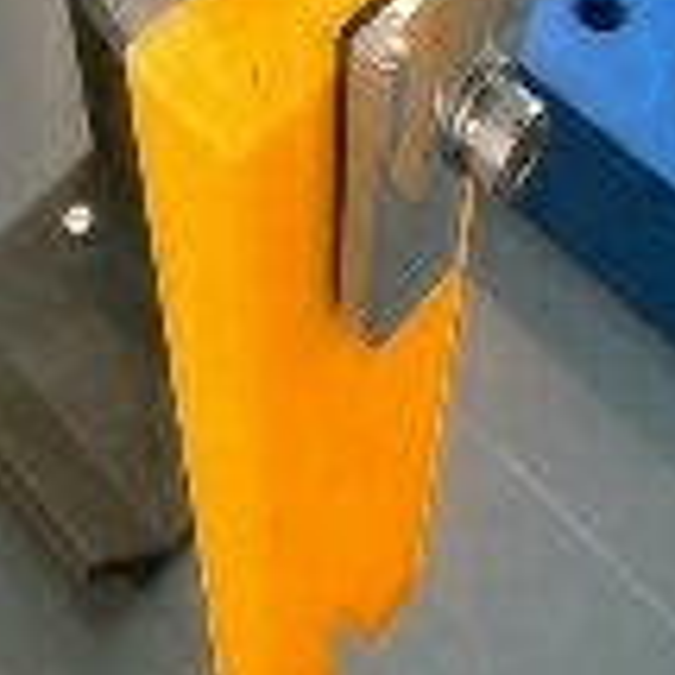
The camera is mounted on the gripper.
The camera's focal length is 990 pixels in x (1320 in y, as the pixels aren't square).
What depth would a depth sensor at the camera report for the spot at pixel <659, 97>? Roughly is fine. 0.35 m
What depth would a depth sensor at the camera report for the spot at pixel <53, 242>? Roughly is fine. 0.37 m
What depth would a depth sensor at the camera report for the spot at pixel <570, 451>? Roughly is fine. 0.35 m
What depth would a depth sensor at the camera report for the spot at pixel <305, 129>? Roughly is fine. 0.13 m
What depth would a depth sensor at the camera report for the spot at pixel <305, 337>? Roughly is fine. 0.16 m
What depth would a depth sensor at the camera report for the spot at pixel <141, 608>? Roughly is fine. 0.31 m
How far is the spot at pixel <570, 451> away from the spot at pixel <53, 242>? Roughly is fine. 0.20 m
Between the spot at pixel <564, 362> and the spot at pixel <659, 97>, what's the distance? Roughly is fine. 0.08 m
